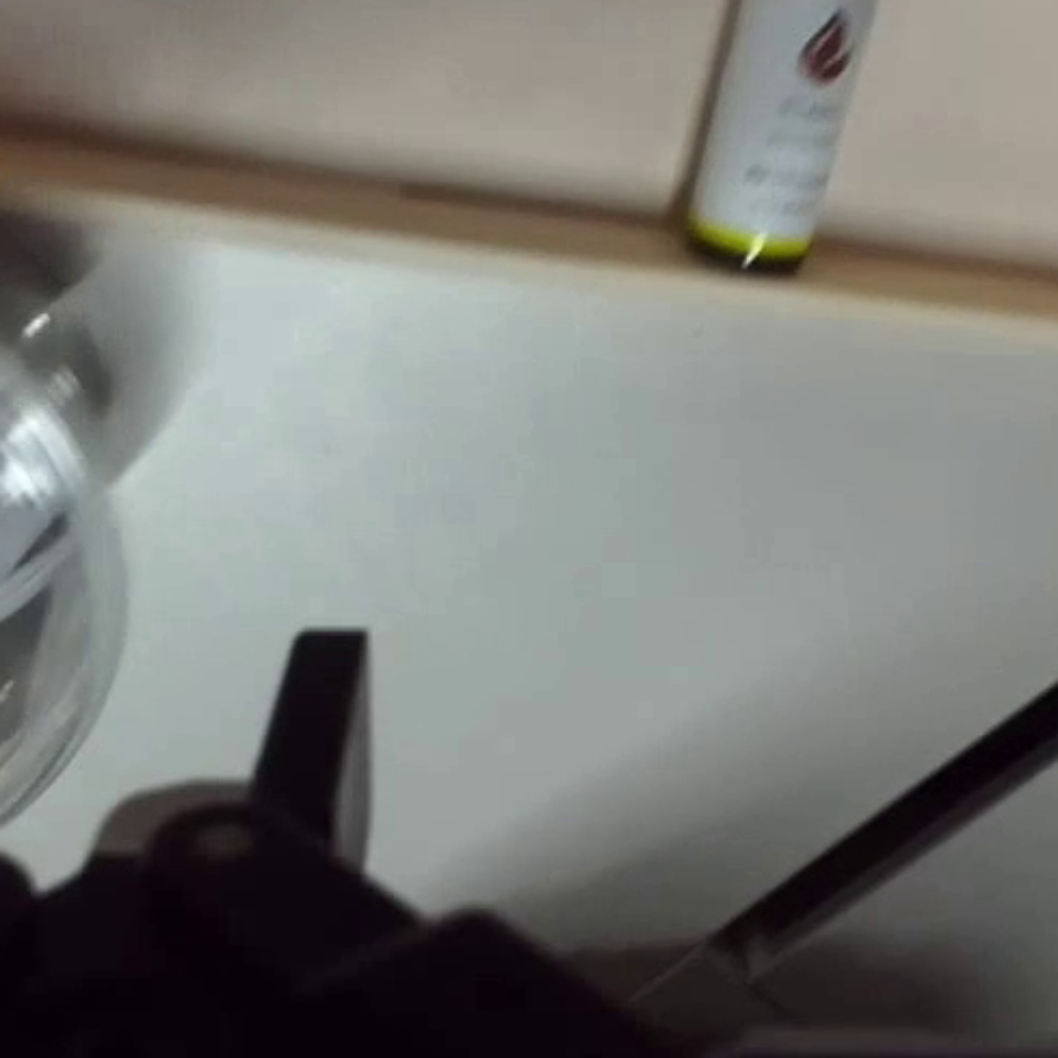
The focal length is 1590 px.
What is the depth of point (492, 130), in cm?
30.1
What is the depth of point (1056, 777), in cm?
39.4
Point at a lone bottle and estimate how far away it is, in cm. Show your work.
Pixel: (792, 76)
Opposite edges: (730, 21), (865, 54)
Size in the image = √((865 - 730)² + (54 - 21)²) = 139 px
Actual size ≈ 2.5 cm
Depth = focal length · actual size / size in the image = 1590 · 2.5 / 139 = 28.6 cm
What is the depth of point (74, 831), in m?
0.37
